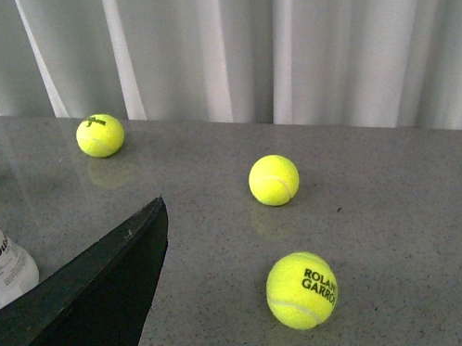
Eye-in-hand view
Which do the jaws come closer to, the can at (1, 264) or the ball at (301, 289)? Answer in a sentence.
Answer: Given the can at (1, 264) and the ball at (301, 289), the closer one to the gripper is the ball.
